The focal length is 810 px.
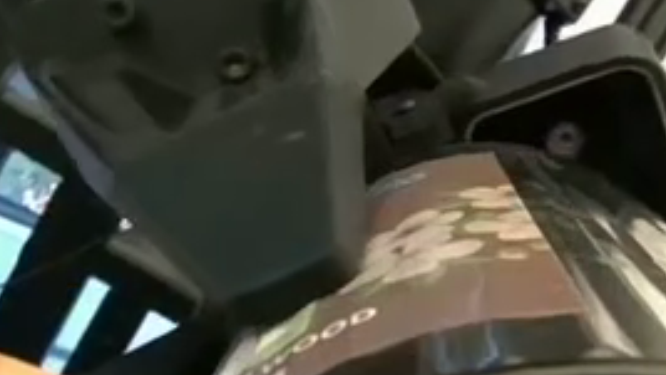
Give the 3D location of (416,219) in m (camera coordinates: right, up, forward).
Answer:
(0.011, -0.004, 0.103)

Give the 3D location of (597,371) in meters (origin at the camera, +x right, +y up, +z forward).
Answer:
(0.021, -0.014, 0.060)

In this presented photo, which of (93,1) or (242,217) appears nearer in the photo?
(242,217)

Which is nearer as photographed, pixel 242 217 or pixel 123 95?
pixel 242 217

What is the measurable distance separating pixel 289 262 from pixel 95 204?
85.2 cm

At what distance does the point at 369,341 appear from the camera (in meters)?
0.073

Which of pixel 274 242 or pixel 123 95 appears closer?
pixel 274 242

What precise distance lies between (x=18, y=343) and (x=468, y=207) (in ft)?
3.024

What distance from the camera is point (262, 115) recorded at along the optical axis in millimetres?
125

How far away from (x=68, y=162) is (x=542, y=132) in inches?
31.19

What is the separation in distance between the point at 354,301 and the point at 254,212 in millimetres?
28

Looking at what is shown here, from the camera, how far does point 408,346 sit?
7.0 cm

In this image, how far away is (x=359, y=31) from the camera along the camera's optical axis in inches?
5.22

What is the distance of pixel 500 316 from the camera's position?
70 mm

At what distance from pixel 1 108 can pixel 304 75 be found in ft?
2.758

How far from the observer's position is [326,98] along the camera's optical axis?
0.123 meters

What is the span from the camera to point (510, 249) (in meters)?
0.086

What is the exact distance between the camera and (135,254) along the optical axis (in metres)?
0.904

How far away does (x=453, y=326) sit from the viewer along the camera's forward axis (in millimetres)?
71

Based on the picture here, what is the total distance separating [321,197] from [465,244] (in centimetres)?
2.3

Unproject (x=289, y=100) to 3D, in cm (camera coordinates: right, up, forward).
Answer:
(-0.6, 1.3, 12.5)
